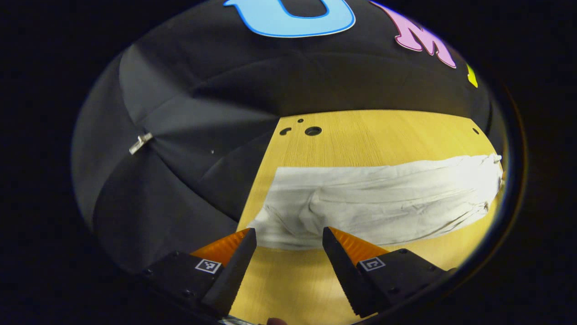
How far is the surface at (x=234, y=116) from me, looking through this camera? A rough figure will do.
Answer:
493 mm
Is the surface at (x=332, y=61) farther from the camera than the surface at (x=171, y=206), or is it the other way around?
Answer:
the surface at (x=171, y=206)
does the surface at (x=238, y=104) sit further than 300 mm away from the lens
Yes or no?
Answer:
yes
